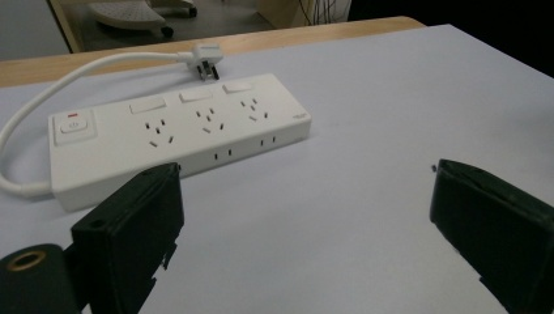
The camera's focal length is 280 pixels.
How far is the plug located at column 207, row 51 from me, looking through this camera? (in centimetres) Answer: 31.8 centimetres
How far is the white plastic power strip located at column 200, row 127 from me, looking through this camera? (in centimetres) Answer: 24.5 centimetres
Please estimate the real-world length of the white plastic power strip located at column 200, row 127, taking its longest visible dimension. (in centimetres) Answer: 21.2 centimetres
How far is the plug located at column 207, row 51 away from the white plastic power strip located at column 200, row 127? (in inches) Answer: 4.7 inches
